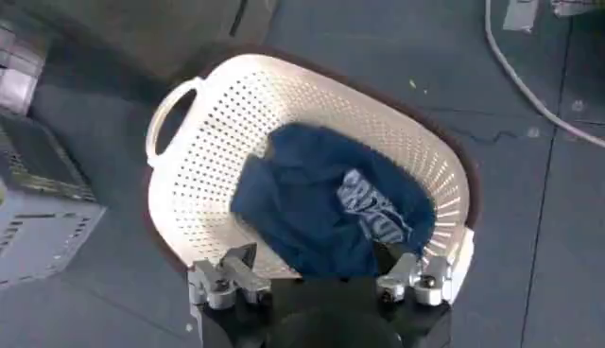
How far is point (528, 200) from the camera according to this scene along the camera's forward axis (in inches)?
18.25

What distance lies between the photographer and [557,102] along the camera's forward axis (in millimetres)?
473

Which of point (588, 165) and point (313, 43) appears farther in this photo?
point (313, 43)

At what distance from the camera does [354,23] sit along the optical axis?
610 mm

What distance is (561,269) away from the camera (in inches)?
17.13

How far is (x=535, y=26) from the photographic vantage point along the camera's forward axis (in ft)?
1.652

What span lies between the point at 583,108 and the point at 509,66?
0.121 m

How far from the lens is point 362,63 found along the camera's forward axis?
592mm

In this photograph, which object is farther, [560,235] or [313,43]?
[313,43]

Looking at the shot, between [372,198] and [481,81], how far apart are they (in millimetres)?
271

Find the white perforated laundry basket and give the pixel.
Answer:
(236, 104)

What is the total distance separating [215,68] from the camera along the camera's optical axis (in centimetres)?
45.2

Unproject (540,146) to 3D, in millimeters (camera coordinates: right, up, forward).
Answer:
(360, 49, 470)

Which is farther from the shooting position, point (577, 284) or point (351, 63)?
point (351, 63)

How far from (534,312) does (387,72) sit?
1.454 feet

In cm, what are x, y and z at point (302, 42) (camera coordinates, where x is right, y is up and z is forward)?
(-0.3, 27.9, 63.9)

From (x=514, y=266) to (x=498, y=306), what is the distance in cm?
6.4

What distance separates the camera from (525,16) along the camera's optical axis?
512 millimetres

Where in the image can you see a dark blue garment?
[312,213]

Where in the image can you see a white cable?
[523,87]
